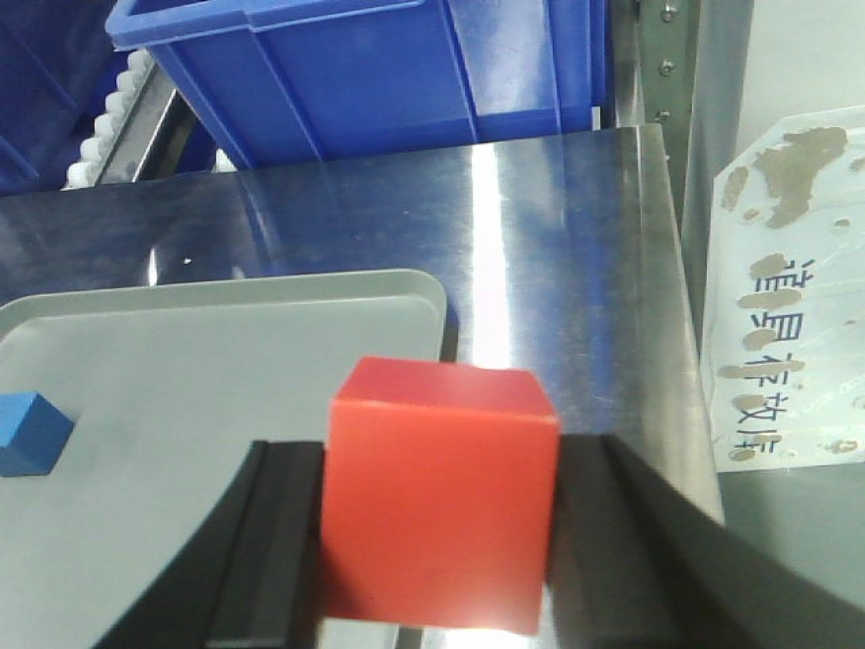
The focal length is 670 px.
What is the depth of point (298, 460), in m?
0.106
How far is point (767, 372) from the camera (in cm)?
95.9
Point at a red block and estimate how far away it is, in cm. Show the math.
Pixel: (442, 449)
Edge pixels: (324, 484), (550, 506)
Size in the image = √((550 − 324)² + (506 − 484)²) = 227 px
Actual size ≈ 3.3 cm
Distance from the camera = focal length × actual size ÷ size in the image = 670 × 3.3 ÷ 227 = 9.7 cm
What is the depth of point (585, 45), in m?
0.468
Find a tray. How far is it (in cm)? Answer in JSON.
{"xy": [169, 377], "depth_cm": 41.9}
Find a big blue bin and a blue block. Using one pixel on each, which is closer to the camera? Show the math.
Big blue bin: pixel (289, 80), depth ≈ 50.7 cm
Blue block: pixel (34, 429), depth ≈ 38.2 cm
Compare the depths: 38.2 < 50.7
Closer: blue block
